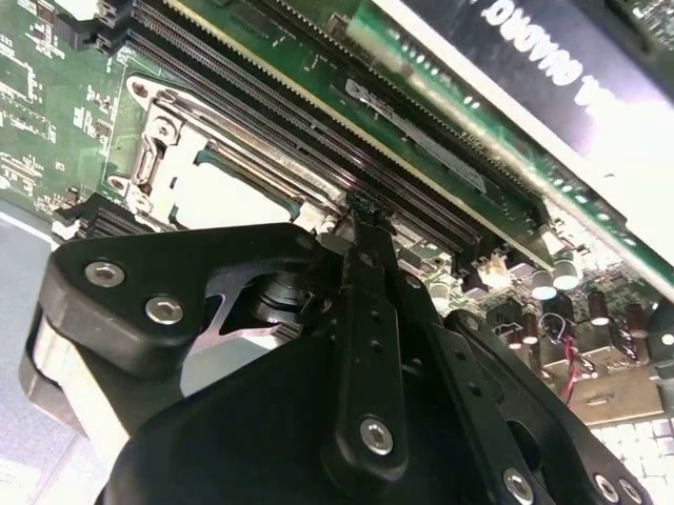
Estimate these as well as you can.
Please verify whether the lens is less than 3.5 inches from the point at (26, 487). no
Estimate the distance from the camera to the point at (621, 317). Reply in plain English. The camera's distance to the point at (621, 317) comes out to 6.5 inches.
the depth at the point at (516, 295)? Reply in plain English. The point at (516, 295) has a depth from the camera of 6.9 inches.
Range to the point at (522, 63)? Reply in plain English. The z-distance from the camera to the point at (522, 63) is 1.6 inches.
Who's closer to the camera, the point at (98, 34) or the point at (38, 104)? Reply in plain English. Depth-wise, of the point at (98, 34) and the point at (38, 104), the nearer is the point at (98, 34).
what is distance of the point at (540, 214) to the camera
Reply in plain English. In camera coordinates, the point at (540, 214) has a depth of 5.2 inches.
